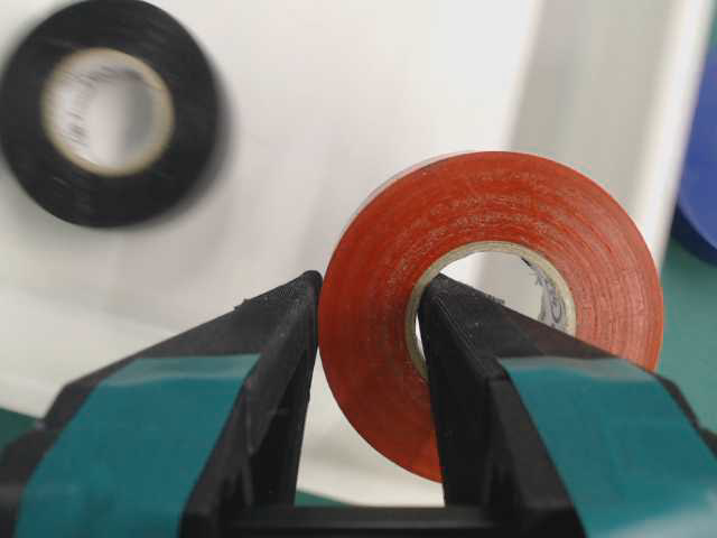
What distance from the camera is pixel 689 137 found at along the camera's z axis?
217mm

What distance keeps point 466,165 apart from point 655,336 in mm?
47

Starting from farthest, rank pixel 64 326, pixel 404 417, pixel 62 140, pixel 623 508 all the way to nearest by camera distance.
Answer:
1. pixel 64 326
2. pixel 62 140
3. pixel 404 417
4. pixel 623 508

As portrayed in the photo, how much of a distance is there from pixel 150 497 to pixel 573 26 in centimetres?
21.7

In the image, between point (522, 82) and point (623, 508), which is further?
point (522, 82)

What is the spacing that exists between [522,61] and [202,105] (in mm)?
105

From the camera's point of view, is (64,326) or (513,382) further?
(64,326)

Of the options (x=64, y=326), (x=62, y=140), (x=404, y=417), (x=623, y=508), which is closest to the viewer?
(x=623, y=508)

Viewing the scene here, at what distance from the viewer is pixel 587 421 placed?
77mm

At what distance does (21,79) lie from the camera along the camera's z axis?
21.1 centimetres

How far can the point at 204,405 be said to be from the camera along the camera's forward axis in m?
0.08

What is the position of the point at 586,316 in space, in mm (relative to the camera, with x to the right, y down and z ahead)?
(43, 10, 130)

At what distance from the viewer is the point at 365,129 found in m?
0.23

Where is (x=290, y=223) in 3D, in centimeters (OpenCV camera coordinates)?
(-1.9, -1.3, 23.3)

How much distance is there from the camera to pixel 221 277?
0.764 feet

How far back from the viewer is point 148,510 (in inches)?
2.57

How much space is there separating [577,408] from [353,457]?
0.431 feet

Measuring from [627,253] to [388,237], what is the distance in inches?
1.70

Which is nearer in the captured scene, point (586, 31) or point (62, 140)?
point (62, 140)

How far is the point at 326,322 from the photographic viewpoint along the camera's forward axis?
132 millimetres

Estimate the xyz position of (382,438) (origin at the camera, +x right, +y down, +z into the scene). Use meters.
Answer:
(0.007, 0.033, 0.135)

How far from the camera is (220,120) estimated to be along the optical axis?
21.5cm
